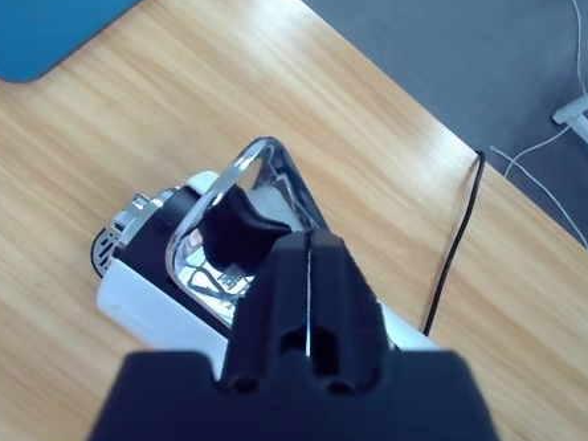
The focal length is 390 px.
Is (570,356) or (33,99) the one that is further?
(570,356)

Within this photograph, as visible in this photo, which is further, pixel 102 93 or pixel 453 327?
pixel 453 327

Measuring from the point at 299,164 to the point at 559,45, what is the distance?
72.58 inches

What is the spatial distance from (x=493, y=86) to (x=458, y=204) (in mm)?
1324

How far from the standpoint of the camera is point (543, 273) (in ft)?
1.649

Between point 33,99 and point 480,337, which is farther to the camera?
point 480,337

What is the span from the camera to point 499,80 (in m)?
1.606

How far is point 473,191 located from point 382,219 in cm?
12.7

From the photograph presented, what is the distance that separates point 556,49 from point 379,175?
175.0 cm

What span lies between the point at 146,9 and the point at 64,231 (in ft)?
0.858

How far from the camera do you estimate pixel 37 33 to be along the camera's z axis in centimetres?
41.7

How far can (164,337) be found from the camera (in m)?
0.190

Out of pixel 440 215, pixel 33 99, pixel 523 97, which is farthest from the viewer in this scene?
pixel 523 97

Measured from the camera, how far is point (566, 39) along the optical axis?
1773mm

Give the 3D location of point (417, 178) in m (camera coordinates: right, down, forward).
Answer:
(0.152, -0.051, 0.493)

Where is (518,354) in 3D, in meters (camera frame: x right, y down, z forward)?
(0.272, 0.162, 0.464)

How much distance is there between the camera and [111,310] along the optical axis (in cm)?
19.4

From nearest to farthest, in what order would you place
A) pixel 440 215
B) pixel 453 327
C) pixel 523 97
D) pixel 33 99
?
pixel 33 99
pixel 453 327
pixel 440 215
pixel 523 97

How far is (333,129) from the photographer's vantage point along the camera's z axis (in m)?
0.480

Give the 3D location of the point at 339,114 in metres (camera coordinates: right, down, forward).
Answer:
(0.055, -0.126, 0.488)

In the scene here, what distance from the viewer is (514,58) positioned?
5.430 ft

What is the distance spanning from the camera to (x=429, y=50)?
1.548 metres

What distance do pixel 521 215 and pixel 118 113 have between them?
498mm
